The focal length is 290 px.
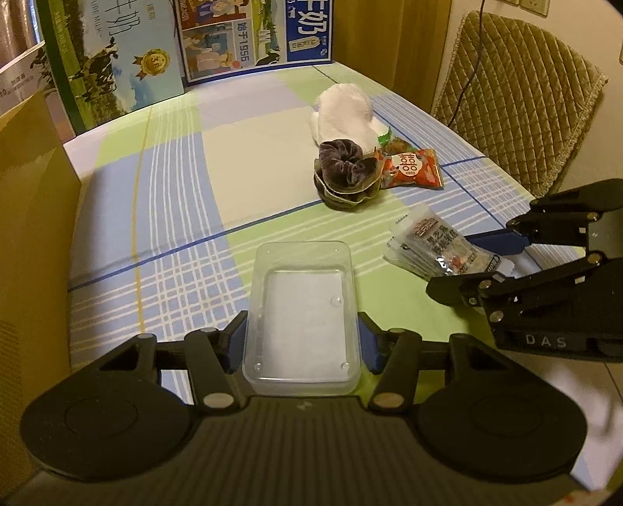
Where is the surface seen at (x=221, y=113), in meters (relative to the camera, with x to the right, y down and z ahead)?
(-0.110, -0.178, 0.348)

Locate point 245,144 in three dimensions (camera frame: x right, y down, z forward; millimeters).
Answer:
(-63, -108, 293)

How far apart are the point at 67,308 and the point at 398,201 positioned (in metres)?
0.291

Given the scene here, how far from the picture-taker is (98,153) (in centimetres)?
30.4

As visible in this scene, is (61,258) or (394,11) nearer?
(61,258)

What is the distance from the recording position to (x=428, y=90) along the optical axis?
788mm

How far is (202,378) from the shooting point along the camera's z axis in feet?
0.222

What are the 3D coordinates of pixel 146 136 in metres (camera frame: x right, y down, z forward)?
(-0.207, -0.144, 0.320)

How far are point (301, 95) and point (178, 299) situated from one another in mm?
335

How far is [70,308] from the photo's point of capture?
0.168m

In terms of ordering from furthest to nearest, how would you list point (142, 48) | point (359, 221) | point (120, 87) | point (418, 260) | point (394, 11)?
point (394, 11) → point (120, 87) → point (142, 48) → point (359, 221) → point (418, 260)

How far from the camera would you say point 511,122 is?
54.0cm

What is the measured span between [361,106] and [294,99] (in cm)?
14.1

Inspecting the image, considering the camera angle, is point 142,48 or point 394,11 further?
point 394,11

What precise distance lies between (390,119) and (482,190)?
0.153 metres

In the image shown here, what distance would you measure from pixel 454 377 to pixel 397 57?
2.753ft

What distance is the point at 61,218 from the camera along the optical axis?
0.196m

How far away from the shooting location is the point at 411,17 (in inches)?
22.13

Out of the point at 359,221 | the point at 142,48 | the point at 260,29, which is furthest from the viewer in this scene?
the point at 260,29

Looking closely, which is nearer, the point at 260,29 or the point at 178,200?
the point at 178,200

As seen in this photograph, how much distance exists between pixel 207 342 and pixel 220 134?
0.283m

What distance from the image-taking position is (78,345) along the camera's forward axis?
151 millimetres

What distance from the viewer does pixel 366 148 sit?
10.20 inches
